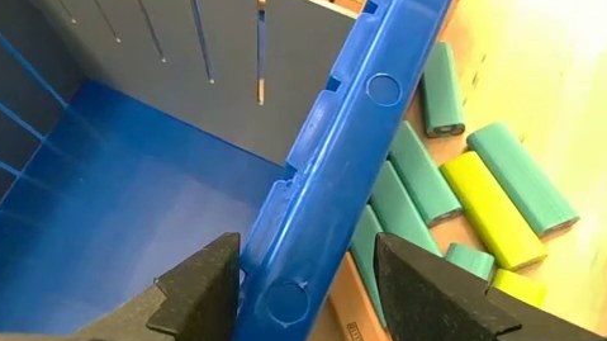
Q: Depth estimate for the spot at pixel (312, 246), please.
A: About 97 mm
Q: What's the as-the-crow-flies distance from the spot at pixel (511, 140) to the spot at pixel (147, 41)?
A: About 227 mm
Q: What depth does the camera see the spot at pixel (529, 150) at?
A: About 280 mm
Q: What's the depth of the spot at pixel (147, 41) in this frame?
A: About 217 mm
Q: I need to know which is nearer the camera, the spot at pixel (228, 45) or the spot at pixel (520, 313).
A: The spot at pixel (520, 313)
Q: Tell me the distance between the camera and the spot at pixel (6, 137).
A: About 254 mm
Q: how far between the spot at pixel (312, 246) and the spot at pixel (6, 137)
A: About 256 mm
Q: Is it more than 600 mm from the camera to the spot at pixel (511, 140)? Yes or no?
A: No
